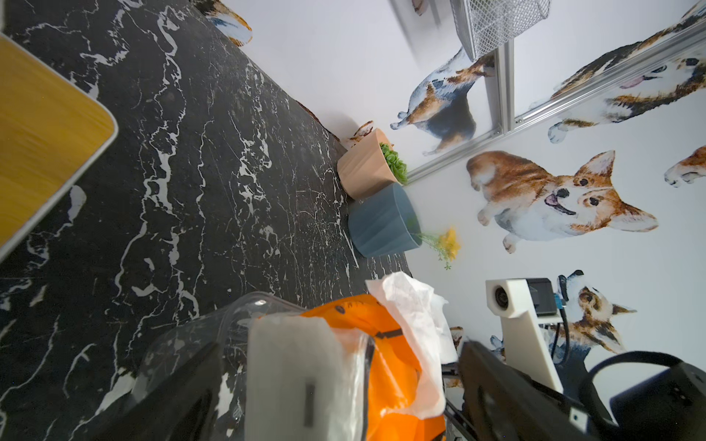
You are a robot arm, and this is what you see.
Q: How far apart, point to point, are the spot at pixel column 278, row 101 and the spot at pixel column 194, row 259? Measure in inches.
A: approx. 13.5 inches
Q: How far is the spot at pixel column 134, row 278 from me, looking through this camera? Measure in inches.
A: approx. 7.5 inches
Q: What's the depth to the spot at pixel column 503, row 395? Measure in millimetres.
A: approx. 75 millimetres
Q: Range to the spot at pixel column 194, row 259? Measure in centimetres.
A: approx. 23.6 centimetres
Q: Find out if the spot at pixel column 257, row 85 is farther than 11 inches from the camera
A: yes
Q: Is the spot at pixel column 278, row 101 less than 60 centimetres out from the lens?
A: yes
